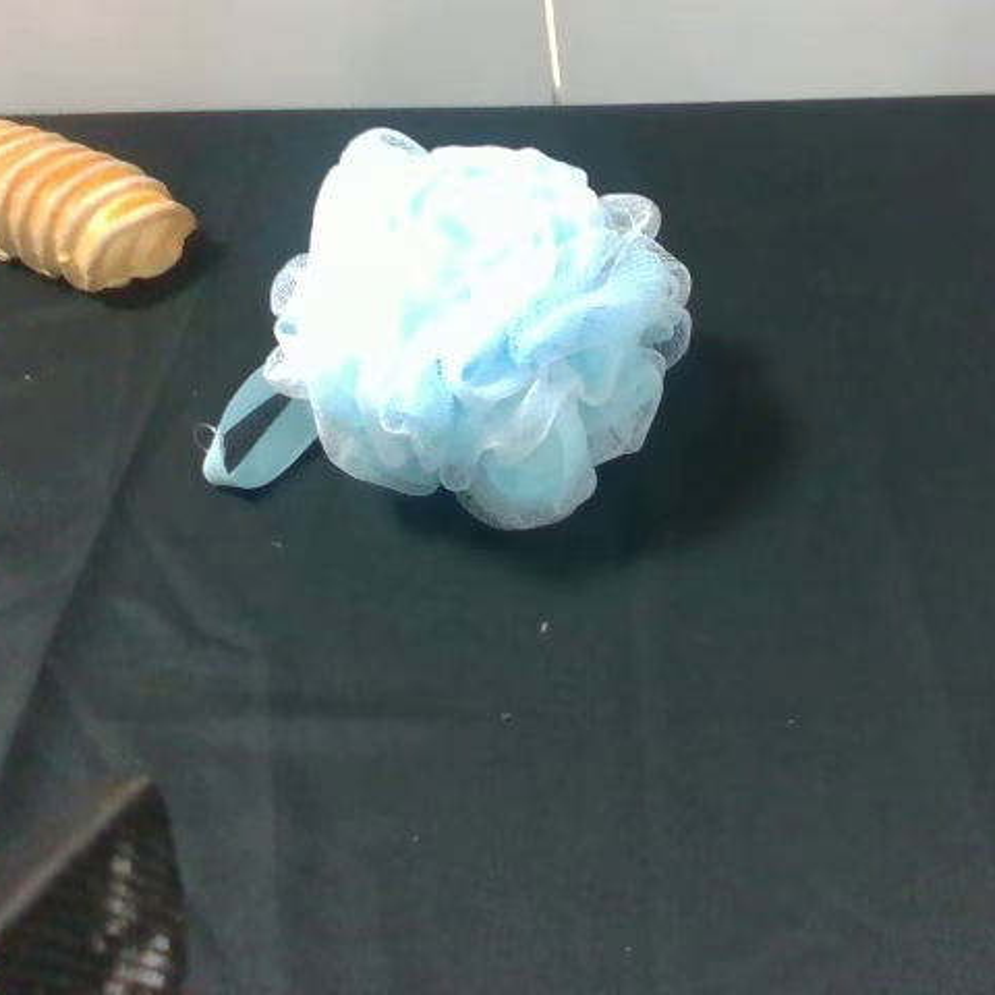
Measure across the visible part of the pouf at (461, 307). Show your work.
True span: about 12.7 cm
Edge pixels: (433, 491), (487, 145)
Apparent span = sqrt((487 - 433)^2 + (491 - 145)^2) = 350 px
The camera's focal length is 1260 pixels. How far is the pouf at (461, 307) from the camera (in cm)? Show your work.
Distance = focal length * true span / apparent span = 1260 * 12.7 / 350 = 45.7 cm
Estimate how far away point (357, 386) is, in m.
0.434
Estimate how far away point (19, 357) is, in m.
0.561
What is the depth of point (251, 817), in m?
0.412
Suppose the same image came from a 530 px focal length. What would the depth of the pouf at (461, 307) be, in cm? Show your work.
Distance = focal length * true span / apparent span = 530 * 12.7 / 350 = 19.2 cm
